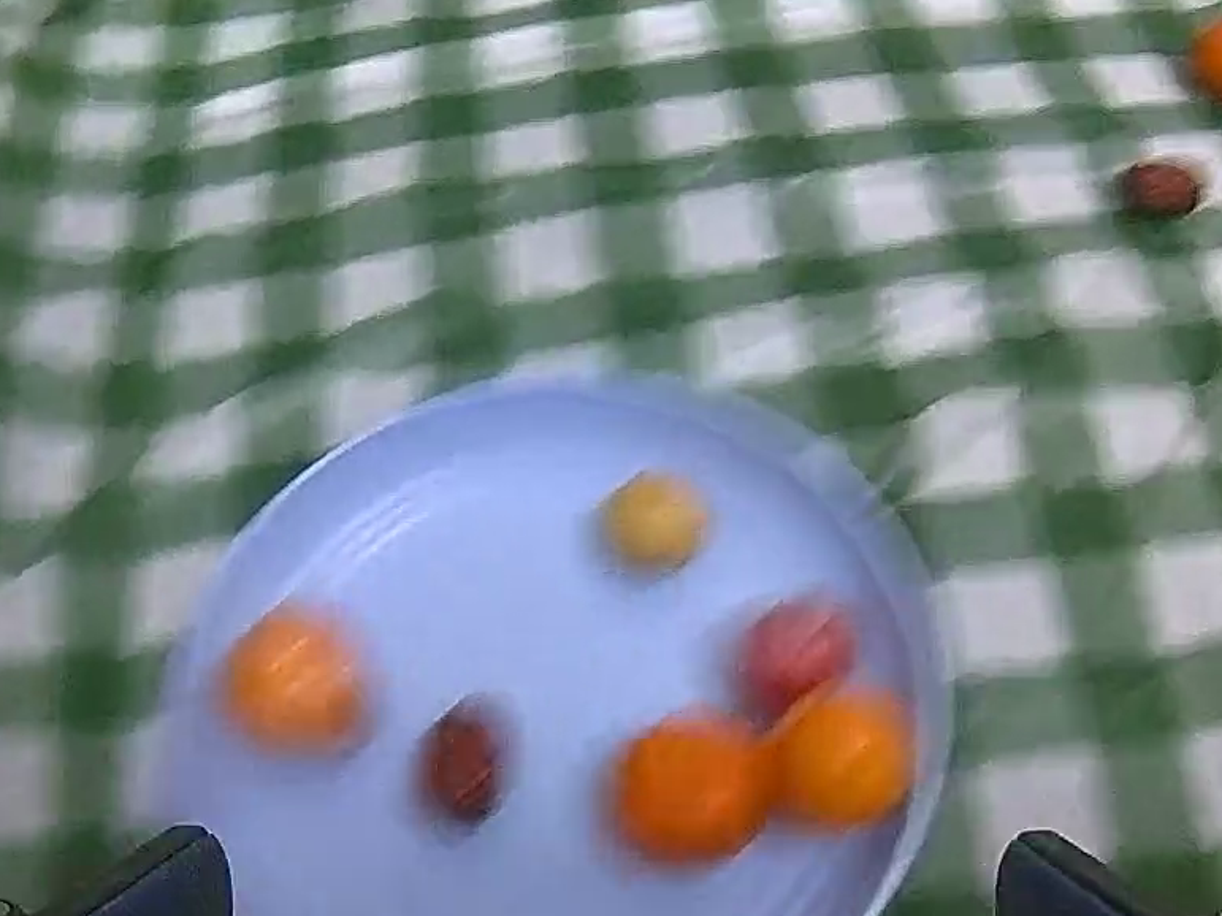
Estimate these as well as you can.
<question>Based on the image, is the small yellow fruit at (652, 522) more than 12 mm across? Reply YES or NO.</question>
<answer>YES.</answer>
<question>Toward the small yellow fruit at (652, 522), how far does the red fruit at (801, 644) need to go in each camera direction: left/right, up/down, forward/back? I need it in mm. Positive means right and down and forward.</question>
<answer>-36, -31, +29</answer>
